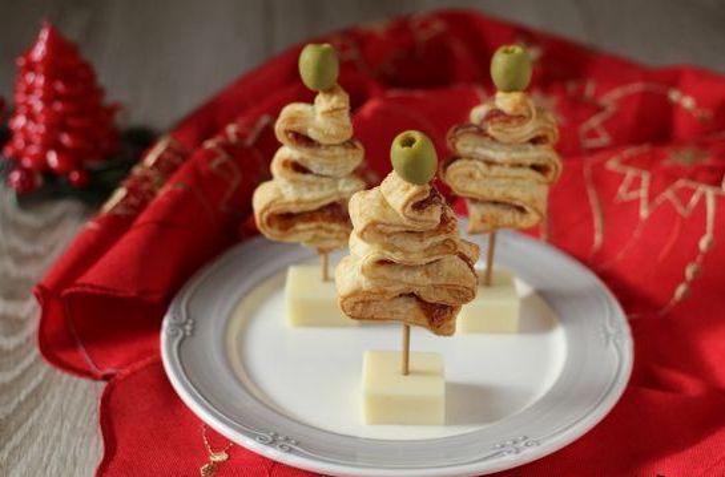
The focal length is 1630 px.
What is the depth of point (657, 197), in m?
0.813
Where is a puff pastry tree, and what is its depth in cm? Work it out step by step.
Position in the image: (407, 249)
Endpoints: (405, 132), (405, 360)
Apparent span = 360 - 132 = 228 px
Real span ~ 9.4 cm
Distance = focal length * real span / apparent span = 1630 * 9.4 / 228 = 67.2 cm
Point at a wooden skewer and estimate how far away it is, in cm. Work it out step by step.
Position in the image: (490, 258)
Endpoints: (486, 286), (492, 230)
Apparent span = sqrt((492 - 486)**2 + (286 - 230)**2) = 56 px
Real span ~ 2.7 cm
Distance = focal length * real span / apparent span = 1630 * 2.7 / 56 = 78.6 cm
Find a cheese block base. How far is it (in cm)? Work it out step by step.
Position in the image: (403, 389)
Endpoints: (362, 380), (444, 397)
Apparent span = sqrt((444 - 362)**2 + (397 - 380)**2) = 84 px
Real span ~ 3.6 cm
Distance = focal length * real span / apparent span = 1630 * 3.6 / 84 = 69.9 cm
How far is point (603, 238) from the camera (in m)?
0.816
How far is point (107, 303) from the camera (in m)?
0.774
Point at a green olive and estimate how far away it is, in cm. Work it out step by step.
Position in the image: (414, 157)
Endpoints: (402, 133), (426, 182)
Apparent span = sqrt((426 - 402)**2 + (182 - 133)**2) = 55 px
Real span ~ 2.1 cm
Distance = focal length * real span / apparent span = 1630 * 2.1 / 55 = 62.2 cm
